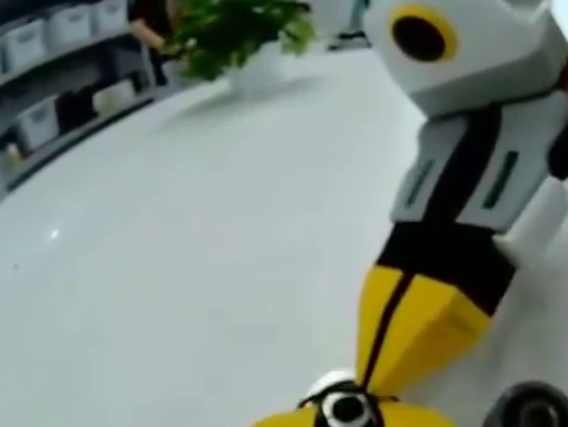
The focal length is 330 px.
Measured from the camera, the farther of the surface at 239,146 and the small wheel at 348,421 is the surface at 239,146.
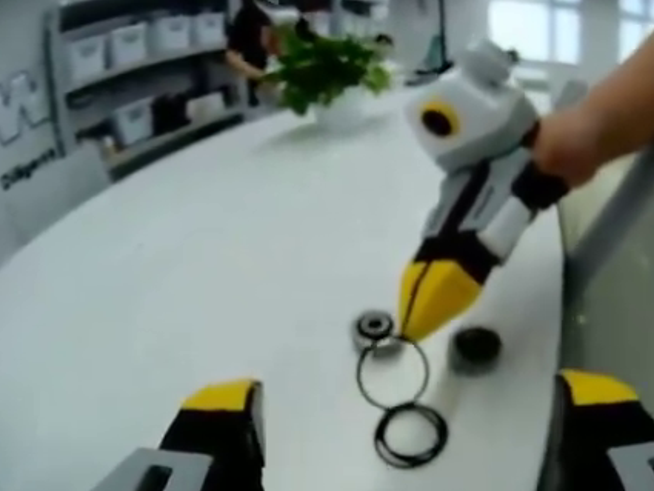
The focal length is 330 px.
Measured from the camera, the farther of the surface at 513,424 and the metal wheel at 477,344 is the metal wheel at 477,344.
